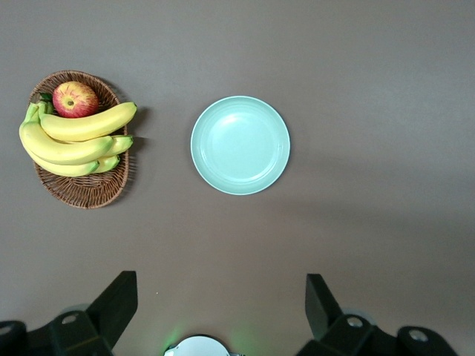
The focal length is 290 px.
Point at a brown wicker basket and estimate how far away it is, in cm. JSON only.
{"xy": [82, 189], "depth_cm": 62.5}
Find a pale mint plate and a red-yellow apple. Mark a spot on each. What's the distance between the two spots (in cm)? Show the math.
Pale mint plate: pixel (239, 144), depth ≈ 59.4 cm
Red-yellow apple: pixel (75, 99), depth ≈ 52.2 cm
Gap in the image plane ≈ 30.9 cm
Depth gap = 59.4 − 52.2 = 7.2 cm
Total distance = √(gap in the image plane² + depth gap²) = √(30.9² + 7.2²) = 31.7 cm
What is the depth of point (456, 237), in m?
0.62
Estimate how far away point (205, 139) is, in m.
0.59
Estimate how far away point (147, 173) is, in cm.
62.2
